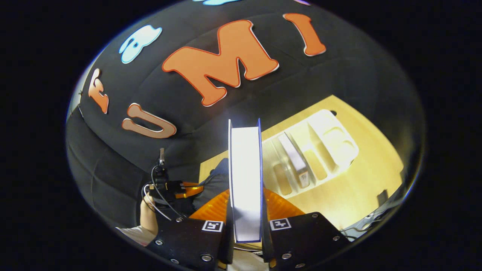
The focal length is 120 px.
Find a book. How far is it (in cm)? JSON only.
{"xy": [245, 154], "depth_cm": 13.2}
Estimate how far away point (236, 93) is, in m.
0.47
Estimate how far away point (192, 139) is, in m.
0.65
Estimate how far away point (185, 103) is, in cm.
44.8
